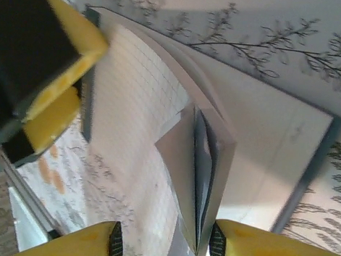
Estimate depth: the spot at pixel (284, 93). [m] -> Roughly 0.107 metres.
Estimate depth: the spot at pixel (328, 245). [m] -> Roughly 0.109 metres.
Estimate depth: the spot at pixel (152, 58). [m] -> Roughly 0.138 metres.
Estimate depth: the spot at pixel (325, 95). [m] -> Roughly 0.097 metres.
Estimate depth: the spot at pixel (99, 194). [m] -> Roughly 0.245 metres.
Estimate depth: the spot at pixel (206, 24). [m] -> Roughly 0.125 metres.
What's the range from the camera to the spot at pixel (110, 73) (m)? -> Roughly 0.166 metres.
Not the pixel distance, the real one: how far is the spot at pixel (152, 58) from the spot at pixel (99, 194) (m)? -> Roughly 0.151 metres.
